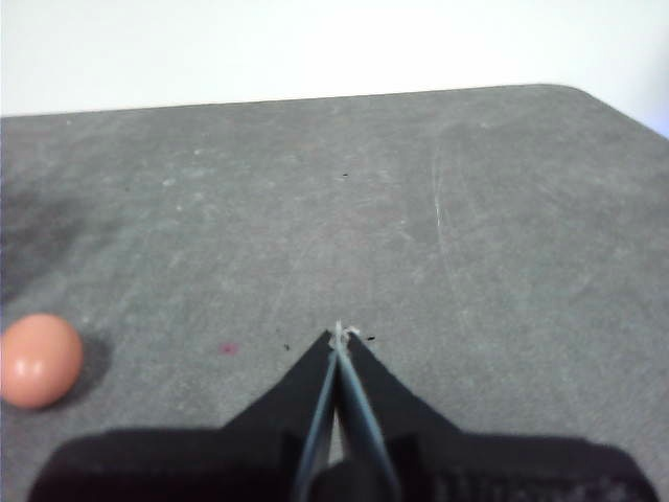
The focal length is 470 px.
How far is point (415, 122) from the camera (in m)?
0.61
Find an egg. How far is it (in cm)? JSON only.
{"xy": [39, 361], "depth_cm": 24.8}
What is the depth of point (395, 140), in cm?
56.5
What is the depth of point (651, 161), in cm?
48.7
